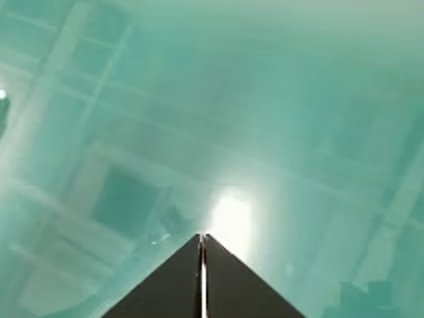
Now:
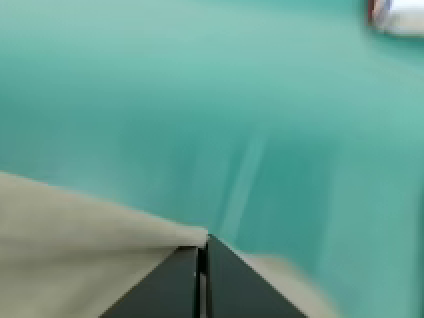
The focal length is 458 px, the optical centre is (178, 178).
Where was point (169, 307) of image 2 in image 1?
on the gripper
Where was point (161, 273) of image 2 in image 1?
on the gripper
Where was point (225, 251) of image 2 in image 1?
on the gripper
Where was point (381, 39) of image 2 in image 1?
out of view
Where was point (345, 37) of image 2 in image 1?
out of view
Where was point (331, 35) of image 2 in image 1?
out of view
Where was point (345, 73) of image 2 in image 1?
out of view
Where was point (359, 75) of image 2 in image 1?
out of view
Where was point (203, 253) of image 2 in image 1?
on the gripper
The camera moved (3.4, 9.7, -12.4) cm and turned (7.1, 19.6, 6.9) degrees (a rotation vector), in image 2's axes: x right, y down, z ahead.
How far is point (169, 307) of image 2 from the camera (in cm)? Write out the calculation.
In image 1: it moves with the camera, so can't triangulate
Estimated depth ≈ 11.1 cm
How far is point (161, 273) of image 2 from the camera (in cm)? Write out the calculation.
In image 1: it moves with the camera, so can't triangulate
Estimated depth ≈ 13.1 cm
